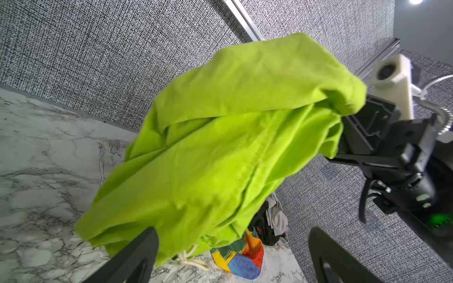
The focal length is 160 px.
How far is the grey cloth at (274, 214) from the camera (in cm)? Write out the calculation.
Actual size ≈ 7.2 cm
Edges: (266, 218), (282, 211)
Apparent size = √((282 - 266)² + (218 - 211)²) = 17 px
Distance from the camera = focal length × actual size / apparent size = 160 × 7.2 / 17 = 67.8 cm
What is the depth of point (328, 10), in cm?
55.5
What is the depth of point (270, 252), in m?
0.628
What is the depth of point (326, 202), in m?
0.768
